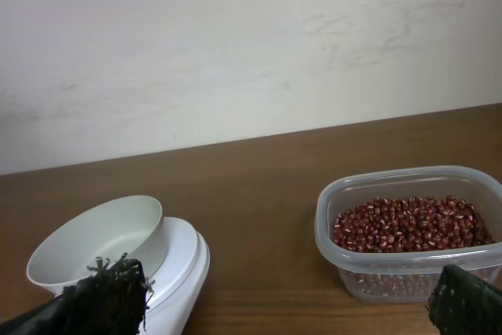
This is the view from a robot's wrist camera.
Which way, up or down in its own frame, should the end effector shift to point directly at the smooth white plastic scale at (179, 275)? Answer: down
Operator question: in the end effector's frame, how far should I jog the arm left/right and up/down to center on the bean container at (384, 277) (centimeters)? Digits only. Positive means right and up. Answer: [6.9, -10.2]
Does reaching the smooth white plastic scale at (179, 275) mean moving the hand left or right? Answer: left
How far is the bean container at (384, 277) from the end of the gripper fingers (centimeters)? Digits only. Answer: 16.2
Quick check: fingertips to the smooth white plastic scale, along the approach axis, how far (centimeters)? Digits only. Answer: 14.5
